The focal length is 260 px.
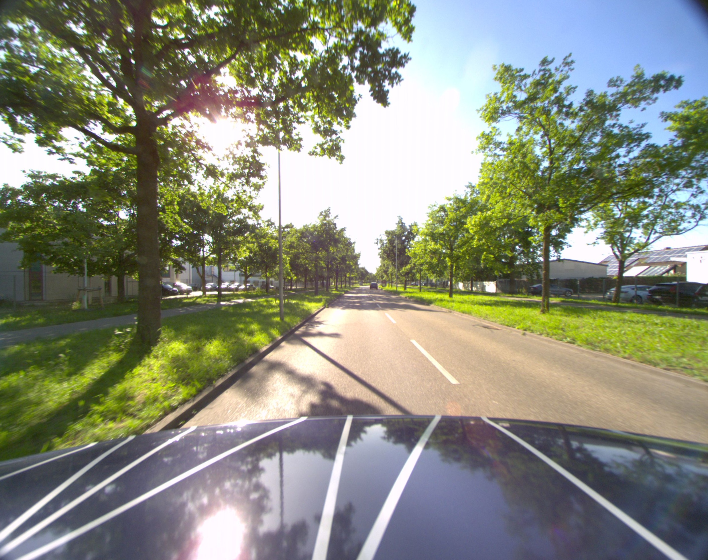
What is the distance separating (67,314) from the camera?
11.3 m

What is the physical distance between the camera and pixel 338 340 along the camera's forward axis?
7.63 m

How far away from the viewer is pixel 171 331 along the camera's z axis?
814 cm

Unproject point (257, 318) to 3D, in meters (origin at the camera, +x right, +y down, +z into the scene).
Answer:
(-4.15, 1.66, 11.13)

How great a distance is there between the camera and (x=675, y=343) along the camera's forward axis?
20.9ft

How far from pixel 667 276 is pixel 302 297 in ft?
163

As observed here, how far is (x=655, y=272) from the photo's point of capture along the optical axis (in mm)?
42672

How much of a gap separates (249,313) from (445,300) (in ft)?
44.6

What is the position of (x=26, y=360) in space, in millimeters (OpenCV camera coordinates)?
(-6365, 1554, 4943)

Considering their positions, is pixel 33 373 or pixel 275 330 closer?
pixel 33 373

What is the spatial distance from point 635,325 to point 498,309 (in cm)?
545

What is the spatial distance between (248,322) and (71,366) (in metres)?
5.45

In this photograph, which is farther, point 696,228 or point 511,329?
point 696,228

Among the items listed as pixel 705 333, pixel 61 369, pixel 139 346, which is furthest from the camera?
pixel 705 333

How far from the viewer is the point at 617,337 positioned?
7.16 metres

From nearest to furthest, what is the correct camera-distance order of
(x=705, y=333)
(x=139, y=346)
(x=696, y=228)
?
(x=139, y=346)
(x=705, y=333)
(x=696, y=228)

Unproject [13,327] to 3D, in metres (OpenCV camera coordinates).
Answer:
(-10.97, 1.53, 8.20)

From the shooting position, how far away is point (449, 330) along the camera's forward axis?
29.9 ft

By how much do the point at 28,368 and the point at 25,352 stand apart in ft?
5.52

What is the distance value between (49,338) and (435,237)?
65.1ft

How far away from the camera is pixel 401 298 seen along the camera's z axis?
87.9 feet

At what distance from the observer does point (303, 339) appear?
26.0 feet

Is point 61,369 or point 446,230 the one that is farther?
point 446,230
